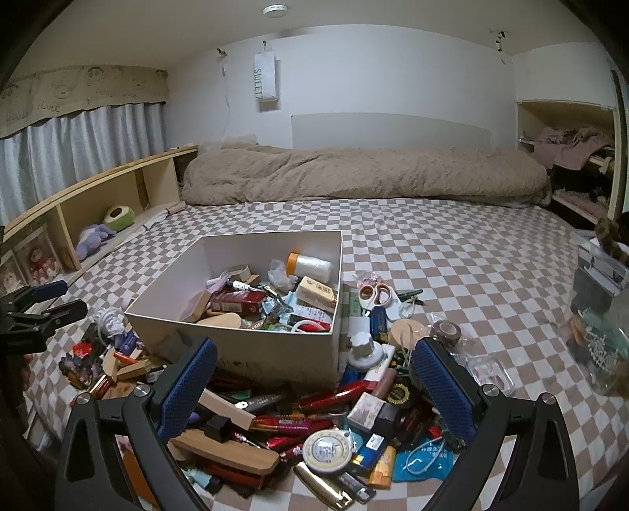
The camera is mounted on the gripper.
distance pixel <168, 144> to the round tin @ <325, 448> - 178.9 centimetres
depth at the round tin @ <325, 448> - 20.1 centimetres
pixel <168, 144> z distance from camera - 125.3 centimetres
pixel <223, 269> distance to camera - 52.0 centimetres
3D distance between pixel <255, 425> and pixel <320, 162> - 108.4 centimetres
